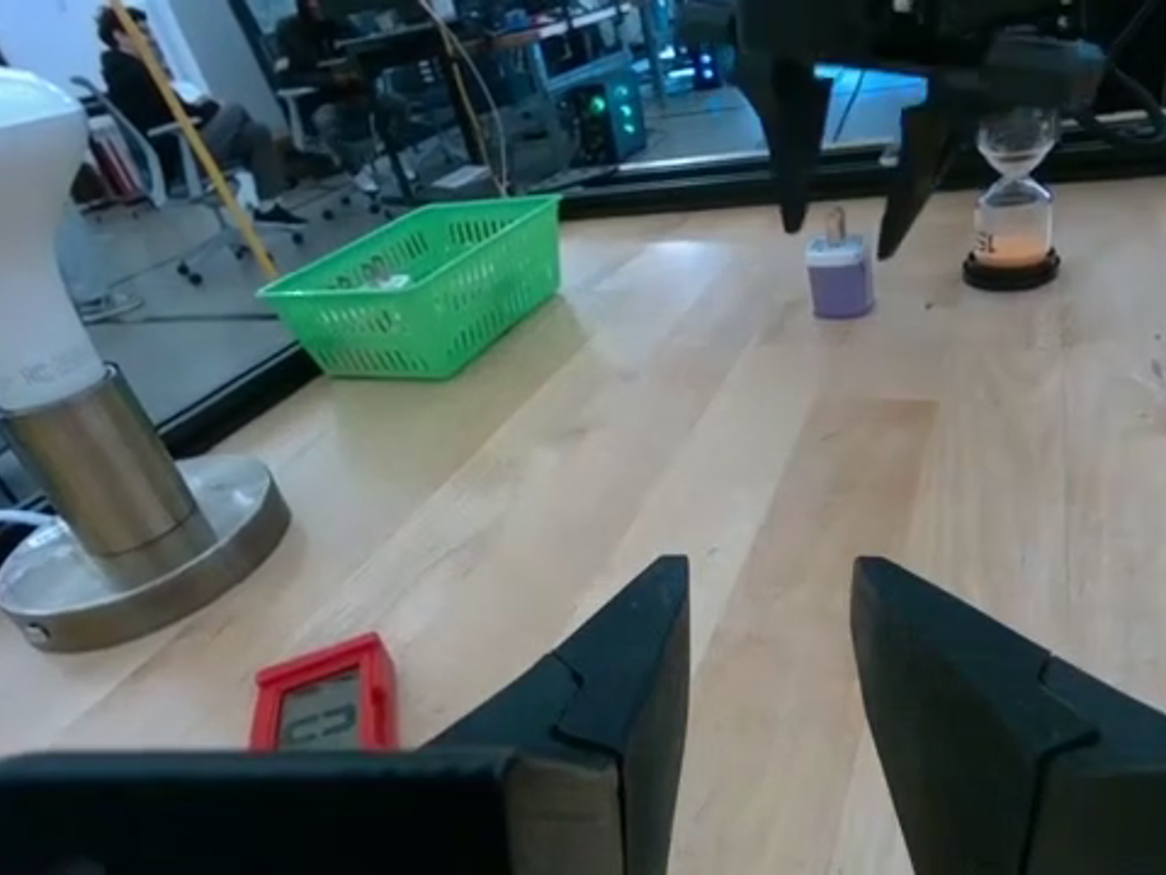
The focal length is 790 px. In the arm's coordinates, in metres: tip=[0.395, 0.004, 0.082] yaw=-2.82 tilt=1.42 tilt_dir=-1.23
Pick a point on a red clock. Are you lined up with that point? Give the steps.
Red clock: at (324, 693)
Spot straight below the gripper: below the picture
Offset right in the picture ≈ -0.125 m
Offset up in the picture ≈ 0.069 m
Picture right, in the arm's axes = (cos(yaw), sin(yaw)) = (cos(-2.82), sin(-2.82)) = (-0.949, -0.316)
Picture up, in the arm's axes = (-sin(yaw), cos(yaw)) = (0.316, -0.949)
Move = offset right × picture right + offset up × picture up = -0.125 × (-0.949, -0.316) + 0.069 × (0.316, -0.949) = (0.140, -0.026) m
New position = tip + move = (0.395, 0.004) + (0.140, -0.026) = (0.535, -0.022) m
Length of the move = √(0.140² + (-0.026)²) = 0.142 m
Lined up (within 0.02 m)? 0.142 ≥ 0.02, so no
